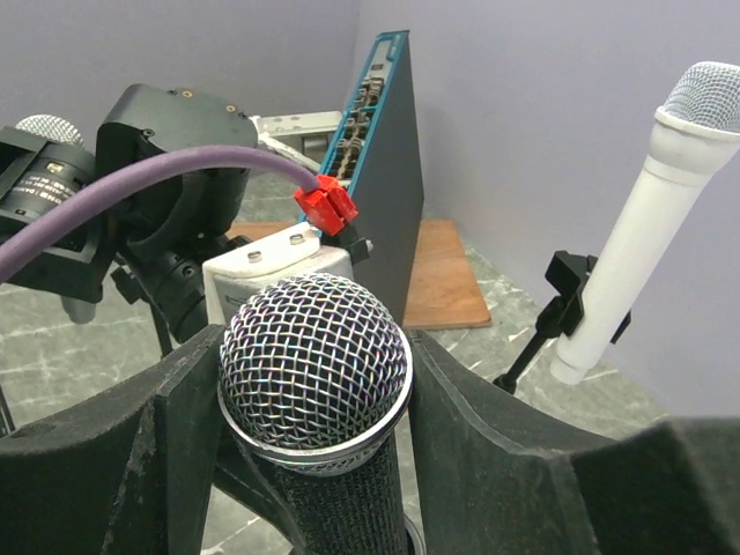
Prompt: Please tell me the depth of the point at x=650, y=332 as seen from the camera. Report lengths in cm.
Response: 69.1 centimetres.

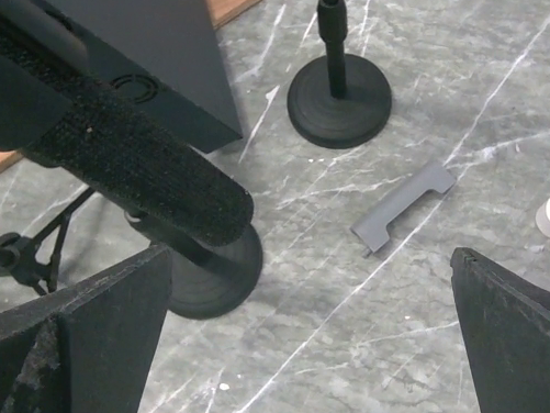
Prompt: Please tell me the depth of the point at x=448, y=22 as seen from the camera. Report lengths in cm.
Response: 51.4 centimetres.

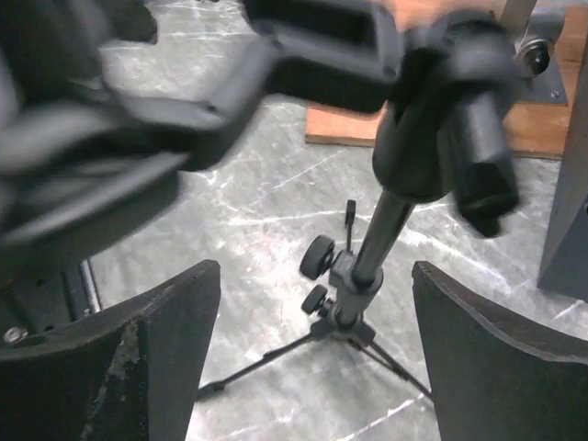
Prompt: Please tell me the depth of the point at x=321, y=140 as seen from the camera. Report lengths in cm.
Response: 38.9 centimetres.

